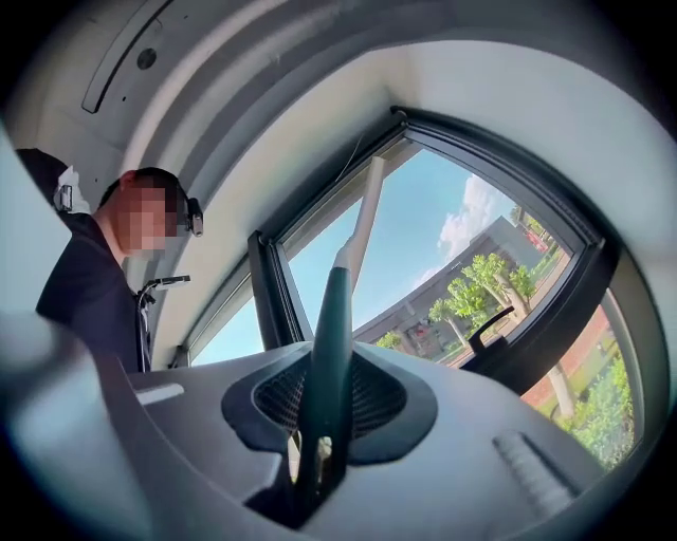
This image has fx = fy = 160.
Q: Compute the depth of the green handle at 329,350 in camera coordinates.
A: 9.6 centimeters
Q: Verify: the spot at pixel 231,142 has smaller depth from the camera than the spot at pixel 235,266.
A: yes
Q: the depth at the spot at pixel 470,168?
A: 37.7 centimeters
